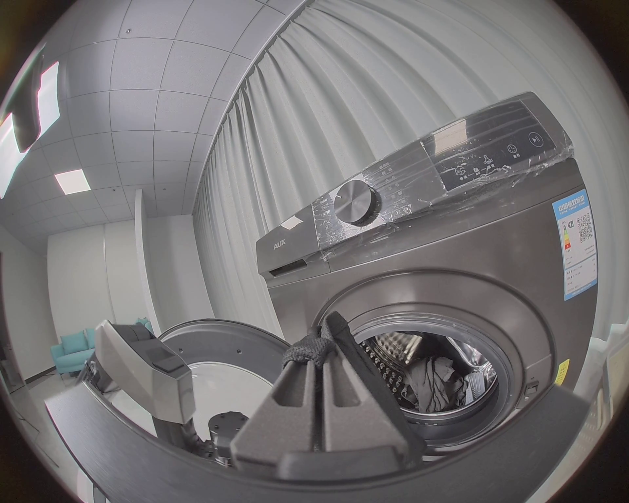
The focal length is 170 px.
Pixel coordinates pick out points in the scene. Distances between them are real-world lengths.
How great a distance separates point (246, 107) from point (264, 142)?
73.4 centimetres

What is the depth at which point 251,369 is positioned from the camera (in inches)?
11.28

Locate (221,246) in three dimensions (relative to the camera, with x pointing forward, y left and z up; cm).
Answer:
(222.8, 133.6, 6.6)

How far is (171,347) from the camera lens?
259mm

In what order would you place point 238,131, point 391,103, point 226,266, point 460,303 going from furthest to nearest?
1. point 226,266
2. point 238,131
3. point 391,103
4. point 460,303

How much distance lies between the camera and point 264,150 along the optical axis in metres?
1.185

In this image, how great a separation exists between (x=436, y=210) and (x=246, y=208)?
5.128 feet

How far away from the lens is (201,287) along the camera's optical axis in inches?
143.76

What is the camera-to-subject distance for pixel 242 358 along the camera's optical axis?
287 millimetres

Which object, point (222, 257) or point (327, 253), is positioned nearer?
point (327, 253)

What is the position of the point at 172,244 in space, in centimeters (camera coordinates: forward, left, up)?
(341.5, 351.1, 15.5)

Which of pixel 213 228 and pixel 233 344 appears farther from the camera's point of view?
pixel 213 228

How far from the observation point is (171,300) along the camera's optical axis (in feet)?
10.251

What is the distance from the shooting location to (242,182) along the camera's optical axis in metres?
1.499

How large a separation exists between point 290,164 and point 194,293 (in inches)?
159.10

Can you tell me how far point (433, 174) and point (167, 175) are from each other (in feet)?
12.085

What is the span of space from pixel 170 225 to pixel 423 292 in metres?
5.047

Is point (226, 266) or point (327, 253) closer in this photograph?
point (327, 253)

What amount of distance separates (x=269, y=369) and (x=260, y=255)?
257 mm

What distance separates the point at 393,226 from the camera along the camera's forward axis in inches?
7.76

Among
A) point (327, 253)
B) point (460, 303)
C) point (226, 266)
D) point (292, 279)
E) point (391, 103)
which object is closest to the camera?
point (460, 303)

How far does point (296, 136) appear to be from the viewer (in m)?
0.981

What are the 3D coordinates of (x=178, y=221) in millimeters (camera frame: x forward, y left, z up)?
(3612, 3514, 752)
